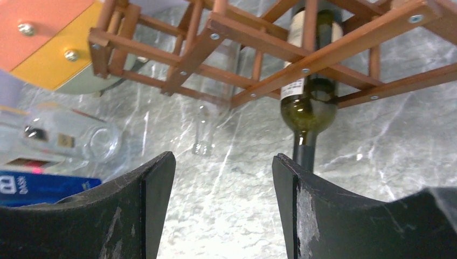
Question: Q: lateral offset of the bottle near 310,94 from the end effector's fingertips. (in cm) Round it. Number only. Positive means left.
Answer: -10

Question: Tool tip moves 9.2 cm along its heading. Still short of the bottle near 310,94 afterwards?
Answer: Yes.

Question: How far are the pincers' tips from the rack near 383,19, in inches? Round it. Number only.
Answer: 6

